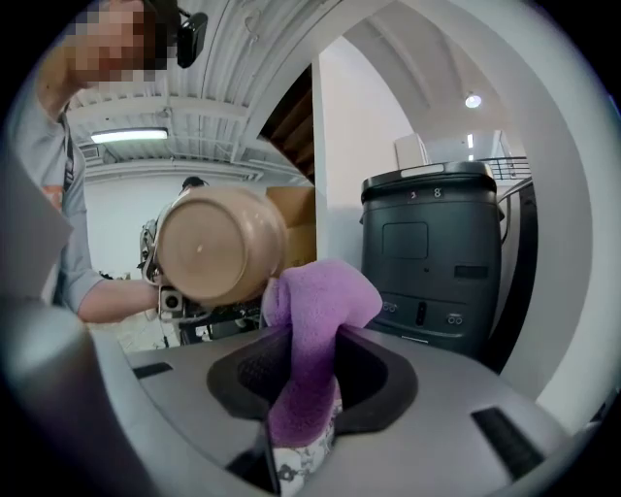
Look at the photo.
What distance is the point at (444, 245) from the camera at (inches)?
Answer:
14.0 in
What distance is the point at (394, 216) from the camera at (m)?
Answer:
0.464 m
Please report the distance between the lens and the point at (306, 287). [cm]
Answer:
9.8 cm
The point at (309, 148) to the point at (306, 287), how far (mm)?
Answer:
2285 mm
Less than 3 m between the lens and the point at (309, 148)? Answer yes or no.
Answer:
Yes
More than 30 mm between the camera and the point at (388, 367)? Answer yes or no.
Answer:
Yes
